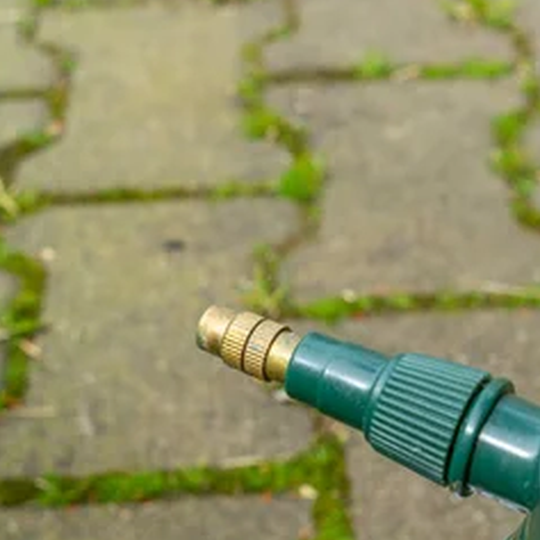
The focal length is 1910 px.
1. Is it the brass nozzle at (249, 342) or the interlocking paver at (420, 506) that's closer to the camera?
the brass nozzle
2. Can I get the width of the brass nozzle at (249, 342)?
1.3 cm
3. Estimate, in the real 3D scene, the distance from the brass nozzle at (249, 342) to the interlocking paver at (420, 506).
25.9 cm
